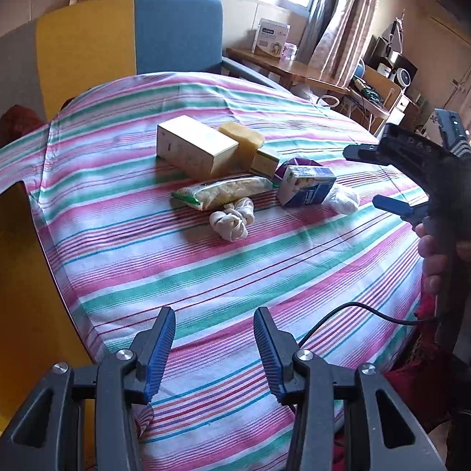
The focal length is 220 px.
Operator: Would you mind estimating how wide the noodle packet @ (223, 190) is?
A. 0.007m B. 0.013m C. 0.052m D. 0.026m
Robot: D
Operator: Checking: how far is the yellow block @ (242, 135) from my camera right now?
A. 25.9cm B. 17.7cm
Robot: A
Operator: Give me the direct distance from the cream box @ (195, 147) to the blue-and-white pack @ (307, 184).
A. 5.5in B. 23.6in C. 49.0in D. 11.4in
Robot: A
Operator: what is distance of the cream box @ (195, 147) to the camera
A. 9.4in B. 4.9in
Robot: A
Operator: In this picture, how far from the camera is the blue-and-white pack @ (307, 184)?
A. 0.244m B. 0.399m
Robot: A
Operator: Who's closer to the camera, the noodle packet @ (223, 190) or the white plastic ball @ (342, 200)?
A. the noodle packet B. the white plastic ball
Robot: A
